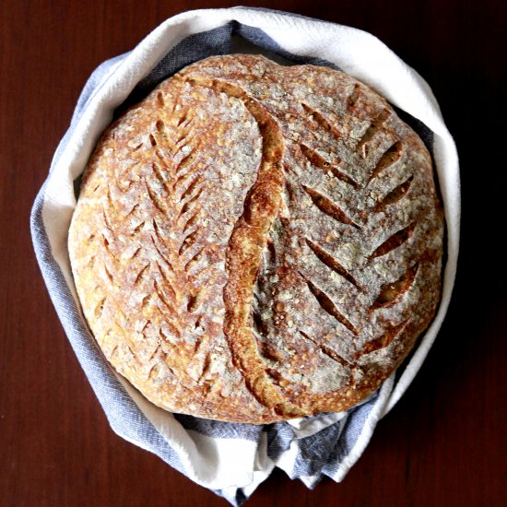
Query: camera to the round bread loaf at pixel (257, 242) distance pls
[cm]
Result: Roughly 61.9cm from the viewpoint.
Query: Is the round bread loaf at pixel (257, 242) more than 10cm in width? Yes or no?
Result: Yes
